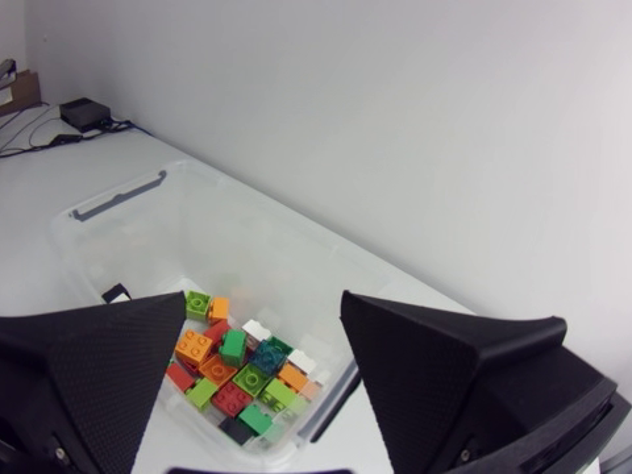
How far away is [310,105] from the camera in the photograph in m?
0.486

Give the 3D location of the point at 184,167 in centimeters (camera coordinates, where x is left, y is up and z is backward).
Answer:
(15.0, 8.0, -31.6)

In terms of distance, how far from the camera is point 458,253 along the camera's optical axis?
48.2 centimetres

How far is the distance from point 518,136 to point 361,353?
0.414 m

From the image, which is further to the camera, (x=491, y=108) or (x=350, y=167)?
(x=350, y=167)

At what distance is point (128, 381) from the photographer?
6.0 centimetres

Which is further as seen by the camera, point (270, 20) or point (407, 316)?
point (270, 20)

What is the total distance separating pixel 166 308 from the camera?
85 mm

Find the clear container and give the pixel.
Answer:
[121, 198]

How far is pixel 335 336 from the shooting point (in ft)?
0.974

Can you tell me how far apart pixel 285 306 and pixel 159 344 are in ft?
0.800

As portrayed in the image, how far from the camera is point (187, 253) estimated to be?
38.1 cm

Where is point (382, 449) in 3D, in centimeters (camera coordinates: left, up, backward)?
(-9.0, -25.1, -28.5)

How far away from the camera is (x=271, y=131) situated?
550 mm

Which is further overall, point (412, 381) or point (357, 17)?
point (357, 17)

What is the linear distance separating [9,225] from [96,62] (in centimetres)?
74.3

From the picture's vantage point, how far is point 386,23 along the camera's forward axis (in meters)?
0.351

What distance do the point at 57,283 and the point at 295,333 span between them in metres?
0.360
